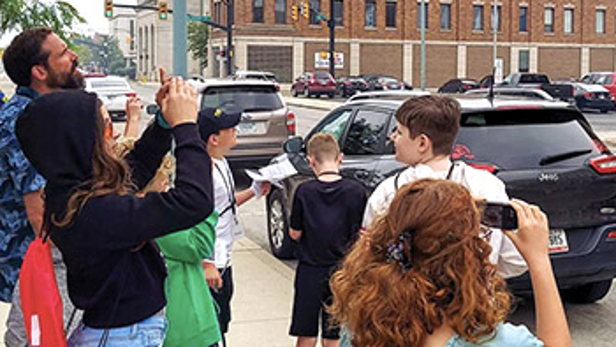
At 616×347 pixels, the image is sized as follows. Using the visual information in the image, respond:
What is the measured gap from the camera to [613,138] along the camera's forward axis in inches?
1179

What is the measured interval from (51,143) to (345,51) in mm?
68346

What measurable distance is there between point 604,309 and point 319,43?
63053 mm

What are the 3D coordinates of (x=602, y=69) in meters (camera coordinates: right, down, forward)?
(22.74, -8.02, 77.58)

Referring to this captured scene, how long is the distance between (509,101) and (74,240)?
5.39m

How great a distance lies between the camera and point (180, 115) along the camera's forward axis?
10.5 feet

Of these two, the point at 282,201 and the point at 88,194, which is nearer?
the point at 88,194

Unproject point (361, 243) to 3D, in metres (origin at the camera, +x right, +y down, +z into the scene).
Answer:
(0.13, 0.17, 2.47)

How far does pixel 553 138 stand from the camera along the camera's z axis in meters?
7.78

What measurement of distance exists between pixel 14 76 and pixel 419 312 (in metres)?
2.58

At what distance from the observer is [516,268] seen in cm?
397

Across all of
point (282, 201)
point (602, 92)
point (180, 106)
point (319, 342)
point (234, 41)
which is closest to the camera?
point (180, 106)

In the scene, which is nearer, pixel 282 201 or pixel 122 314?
pixel 122 314

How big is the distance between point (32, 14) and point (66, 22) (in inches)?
8.7

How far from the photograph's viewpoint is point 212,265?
481 cm

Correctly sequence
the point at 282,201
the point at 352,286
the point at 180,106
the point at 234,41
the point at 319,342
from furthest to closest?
the point at 234,41 > the point at 282,201 > the point at 319,342 > the point at 180,106 > the point at 352,286

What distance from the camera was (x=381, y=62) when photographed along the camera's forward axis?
71.9m

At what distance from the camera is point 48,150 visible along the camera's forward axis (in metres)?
3.27

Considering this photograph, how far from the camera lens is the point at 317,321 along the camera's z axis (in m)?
5.65

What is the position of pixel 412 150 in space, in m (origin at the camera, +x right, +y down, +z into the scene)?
(0.45, -0.10, 4.35)

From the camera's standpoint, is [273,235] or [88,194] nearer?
[88,194]

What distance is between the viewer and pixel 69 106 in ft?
10.8

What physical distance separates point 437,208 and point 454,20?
71.9 meters
